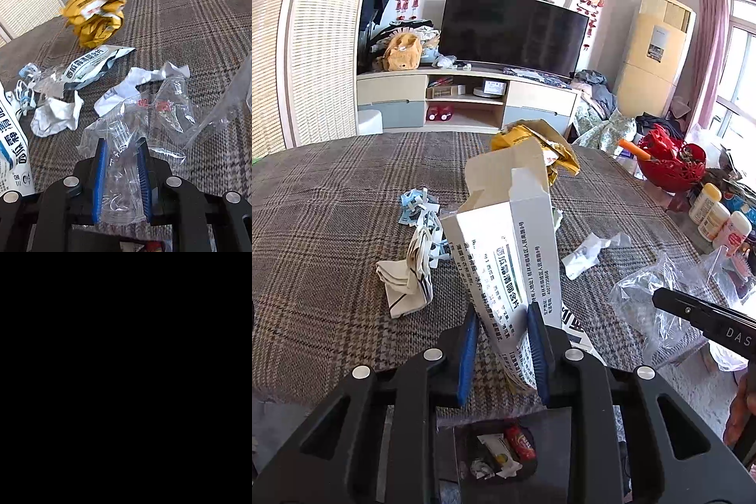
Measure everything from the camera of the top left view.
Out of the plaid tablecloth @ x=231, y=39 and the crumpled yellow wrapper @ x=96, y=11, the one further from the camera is the crumpled yellow wrapper.
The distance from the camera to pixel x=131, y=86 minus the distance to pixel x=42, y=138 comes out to -0.039 m.
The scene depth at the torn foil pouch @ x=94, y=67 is 0.247 m.
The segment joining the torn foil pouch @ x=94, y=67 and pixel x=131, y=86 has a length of 0.074 m.
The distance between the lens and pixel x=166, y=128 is 0.163 m.
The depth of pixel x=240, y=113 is 0.158 m.
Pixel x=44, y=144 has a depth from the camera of 0.234 m.
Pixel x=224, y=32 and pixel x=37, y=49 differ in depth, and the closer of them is pixel x=224, y=32.
